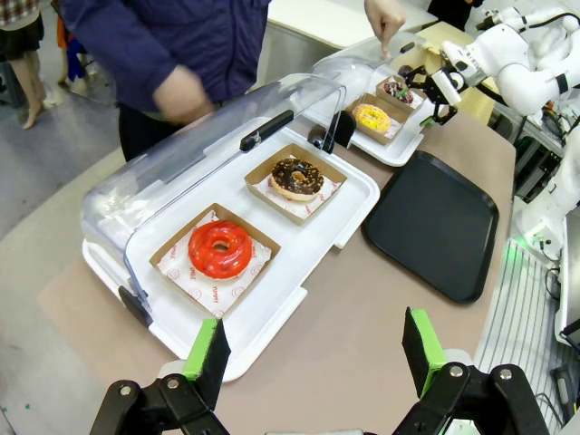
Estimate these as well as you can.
Input: Which is closest to the camera between the yellow donut at (372, 117) and the surface at (11, 184)? Answer in JSON.
Output: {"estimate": "yellow donut at (372, 117)"}
Input: Please estimate how far the surface at (53, 161) lies from the yellow donut at (372, 117). In meters, please. Answer in JSON.
Output: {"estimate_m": 1.96}
Input: Of the surface at (293, 406) and the surface at (45, 214), which has the smaller depth? Answer in JSON.
Output: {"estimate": "surface at (293, 406)"}
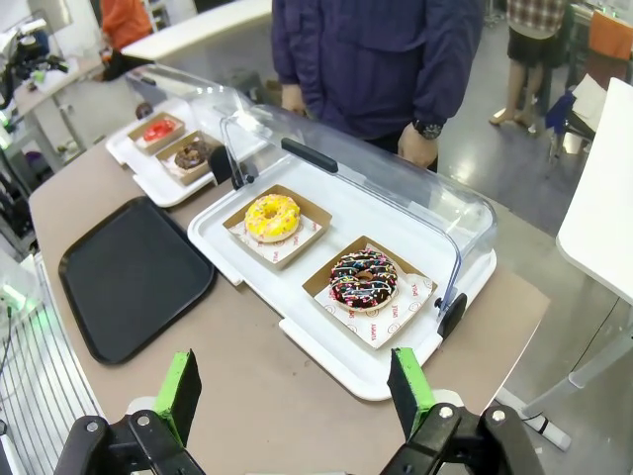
Input: Which is closest to the camera between the surface at (589, 127) and the yellow donut at (273, 217)? Answer in JSON.
Output: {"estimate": "yellow donut at (273, 217)"}
Input: Please estimate how far the yellow donut at (273, 217) lies from the tray at (130, 273). In meters, please. Answer in JSON.
Output: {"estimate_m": 0.29}
Input: Of the tray at (130, 273) and the surface at (572, 291), which has the smaller depth? Answer in JSON.
Output: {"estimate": "tray at (130, 273)"}
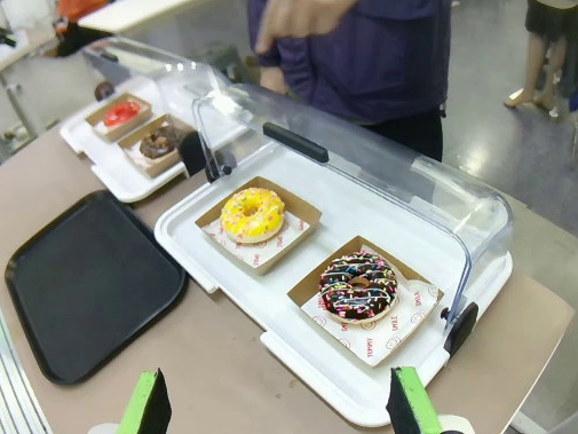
Input: Which is closest to the camera between the black tray at (87, 279) and the surface at (353, 377)? Answer in JSON.
Output: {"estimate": "surface at (353, 377)"}
Input: Please estimate how far the surface at (419, 324) lies from the yellow donut at (252, 214). In meters, please. Answer in JSON.
Output: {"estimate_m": 0.28}
Input: Of the surface at (79, 167) and the yellow donut at (252, 214), which has the smaller depth? Answer in JSON.
Output: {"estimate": "yellow donut at (252, 214)"}
